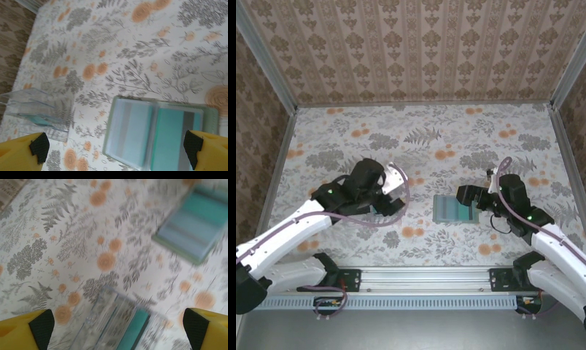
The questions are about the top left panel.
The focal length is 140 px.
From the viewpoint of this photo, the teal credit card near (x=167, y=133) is 18.5 centimeters away.
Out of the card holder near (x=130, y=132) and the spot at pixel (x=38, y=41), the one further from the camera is the spot at pixel (x=38, y=41).
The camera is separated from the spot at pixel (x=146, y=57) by 24.7 centimeters.
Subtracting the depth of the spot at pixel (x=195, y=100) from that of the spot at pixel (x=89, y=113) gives 11.0 centimeters.
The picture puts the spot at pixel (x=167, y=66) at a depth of 21.9 centimeters.
